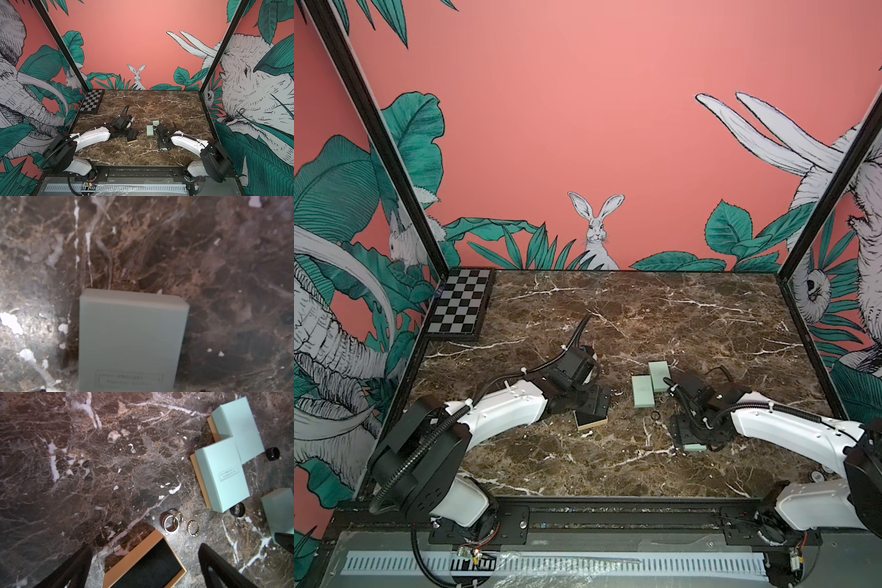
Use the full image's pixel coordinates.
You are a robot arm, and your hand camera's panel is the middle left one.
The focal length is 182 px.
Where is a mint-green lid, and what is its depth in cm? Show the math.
Pixel: (129, 355)
Edges: (78, 363), (176, 368)
Apparent span = √((176 − 78)² + (368 − 363)²) = 98 px
True span ≈ 5.0 cm
Distance = focal length × true span / apparent span = 182 × 5.0 / 98 = 9.3 cm
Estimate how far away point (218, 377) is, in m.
0.116
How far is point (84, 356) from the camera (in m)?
0.089
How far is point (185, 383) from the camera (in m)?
0.116
